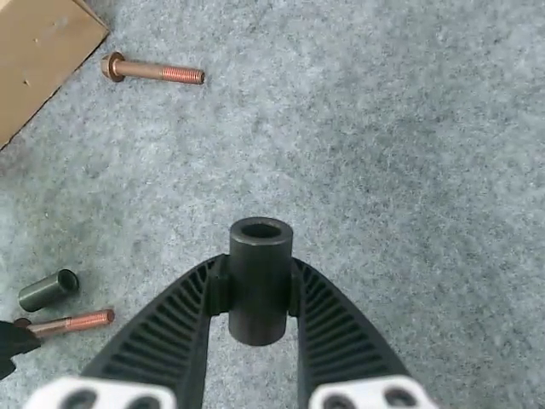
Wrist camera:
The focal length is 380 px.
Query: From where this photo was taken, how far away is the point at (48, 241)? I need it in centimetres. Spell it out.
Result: Twenty-eight centimetres
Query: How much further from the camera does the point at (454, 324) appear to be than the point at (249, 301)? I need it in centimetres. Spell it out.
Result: Eight centimetres
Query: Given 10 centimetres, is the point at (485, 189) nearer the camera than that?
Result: No
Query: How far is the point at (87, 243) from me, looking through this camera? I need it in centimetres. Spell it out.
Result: Twenty-seven centimetres
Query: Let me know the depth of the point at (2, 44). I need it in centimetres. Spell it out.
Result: Twenty-four centimetres
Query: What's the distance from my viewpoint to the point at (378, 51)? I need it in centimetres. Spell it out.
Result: Twenty-four centimetres
